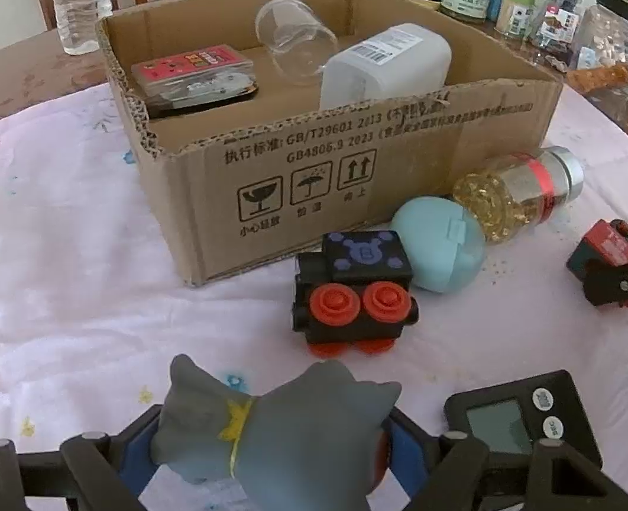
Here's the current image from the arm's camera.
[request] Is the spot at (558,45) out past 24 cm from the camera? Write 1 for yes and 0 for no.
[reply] 1
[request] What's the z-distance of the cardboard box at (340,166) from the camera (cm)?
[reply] 19.2
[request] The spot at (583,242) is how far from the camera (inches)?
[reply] 8.6
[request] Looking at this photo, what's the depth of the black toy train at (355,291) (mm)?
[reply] 177
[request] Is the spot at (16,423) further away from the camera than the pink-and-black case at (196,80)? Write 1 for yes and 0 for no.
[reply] 0
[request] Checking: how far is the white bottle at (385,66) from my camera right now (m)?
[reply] 0.213
